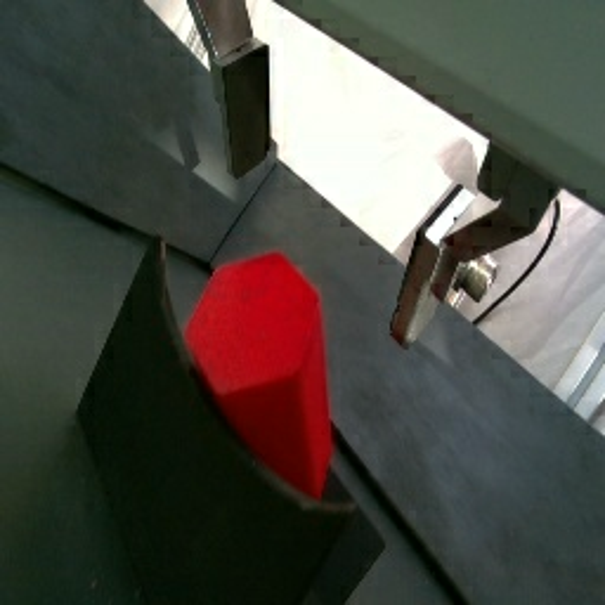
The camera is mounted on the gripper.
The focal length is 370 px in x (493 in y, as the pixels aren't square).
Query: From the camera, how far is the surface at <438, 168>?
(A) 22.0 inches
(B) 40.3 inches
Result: A
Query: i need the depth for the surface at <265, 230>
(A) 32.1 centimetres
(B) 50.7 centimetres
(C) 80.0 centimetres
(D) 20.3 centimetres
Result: B
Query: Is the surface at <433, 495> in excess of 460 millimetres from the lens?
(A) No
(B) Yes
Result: A
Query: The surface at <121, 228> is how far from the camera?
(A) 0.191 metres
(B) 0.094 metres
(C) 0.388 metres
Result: C
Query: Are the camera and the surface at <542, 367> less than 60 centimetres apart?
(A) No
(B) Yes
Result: B
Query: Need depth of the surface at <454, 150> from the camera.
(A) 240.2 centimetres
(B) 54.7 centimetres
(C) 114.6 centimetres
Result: B
